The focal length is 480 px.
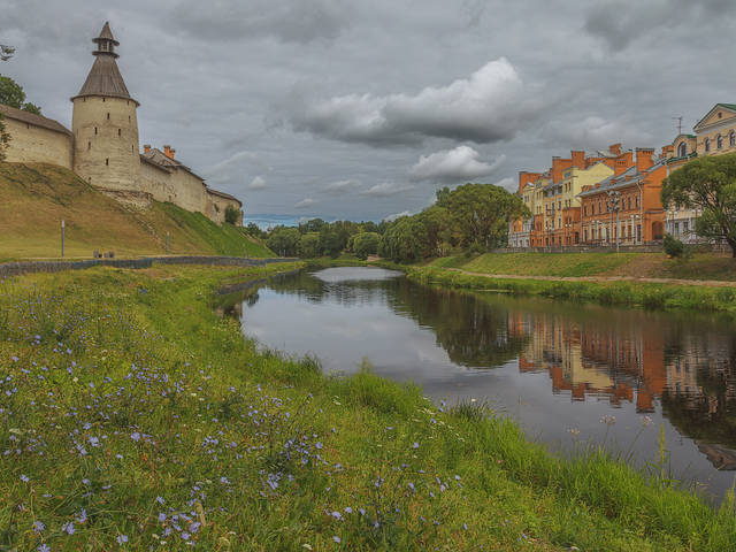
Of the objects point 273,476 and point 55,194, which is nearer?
point 273,476

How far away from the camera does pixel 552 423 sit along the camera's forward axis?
10.2 m

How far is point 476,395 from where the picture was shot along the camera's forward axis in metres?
12.5

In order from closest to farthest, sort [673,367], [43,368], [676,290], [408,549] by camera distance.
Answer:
[408,549]
[43,368]
[673,367]
[676,290]

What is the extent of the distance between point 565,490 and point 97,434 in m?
5.68

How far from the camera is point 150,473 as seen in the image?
4.35m

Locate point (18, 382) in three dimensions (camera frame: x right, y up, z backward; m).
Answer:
(-4.10, -1.25, -5.74)

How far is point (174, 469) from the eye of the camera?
15.0 ft

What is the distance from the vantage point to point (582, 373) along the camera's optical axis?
15.1 metres

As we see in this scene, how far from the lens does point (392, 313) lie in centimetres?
3012

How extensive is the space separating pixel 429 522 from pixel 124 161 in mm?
80311

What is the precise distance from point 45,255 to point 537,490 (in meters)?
36.5

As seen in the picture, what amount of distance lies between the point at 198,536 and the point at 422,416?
5.92m

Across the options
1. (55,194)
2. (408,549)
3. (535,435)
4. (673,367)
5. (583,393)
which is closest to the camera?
(408,549)

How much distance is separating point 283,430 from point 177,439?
47.9 inches

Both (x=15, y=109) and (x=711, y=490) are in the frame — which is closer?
(x=711, y=490)

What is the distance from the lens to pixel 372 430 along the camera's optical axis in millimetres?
7871

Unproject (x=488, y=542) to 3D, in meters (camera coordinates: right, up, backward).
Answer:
(1.13, -2.50, -4.50)

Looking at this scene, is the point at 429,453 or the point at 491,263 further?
the point at 491,263

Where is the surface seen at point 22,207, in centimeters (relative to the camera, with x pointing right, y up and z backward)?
(-3884, 769, -5499)

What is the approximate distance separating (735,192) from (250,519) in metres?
39.3

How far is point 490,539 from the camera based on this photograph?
4.52 meters

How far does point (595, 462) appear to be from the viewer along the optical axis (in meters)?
6.62
